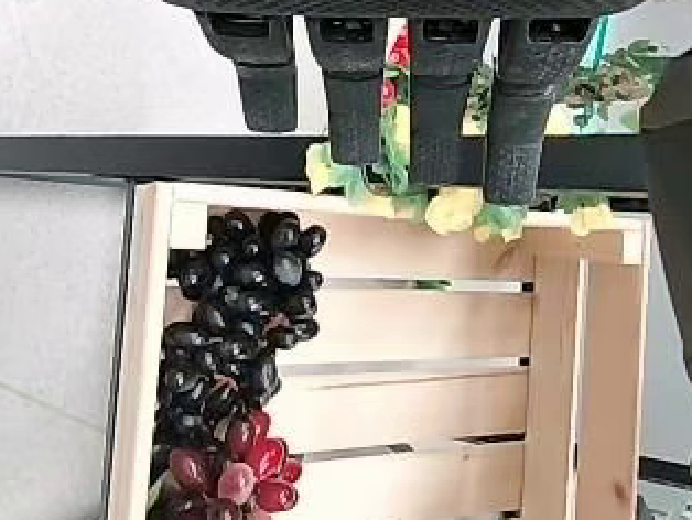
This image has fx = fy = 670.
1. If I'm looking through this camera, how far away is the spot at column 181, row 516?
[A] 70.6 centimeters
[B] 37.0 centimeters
[B] 37.0 centimeters
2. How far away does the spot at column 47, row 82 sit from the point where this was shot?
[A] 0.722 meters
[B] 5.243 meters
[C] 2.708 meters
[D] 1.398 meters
[A] 0.722 meters
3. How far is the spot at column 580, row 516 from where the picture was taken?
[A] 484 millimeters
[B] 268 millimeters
[A] 484 millimeters
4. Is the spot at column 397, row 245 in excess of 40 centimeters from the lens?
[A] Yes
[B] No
[A] Yes
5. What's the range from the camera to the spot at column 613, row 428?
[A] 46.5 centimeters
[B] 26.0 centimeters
[A] 46.5 centimeters
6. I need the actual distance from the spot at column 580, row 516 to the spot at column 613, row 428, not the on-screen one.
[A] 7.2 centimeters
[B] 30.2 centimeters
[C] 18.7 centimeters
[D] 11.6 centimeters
[A] 7.2 centimeters
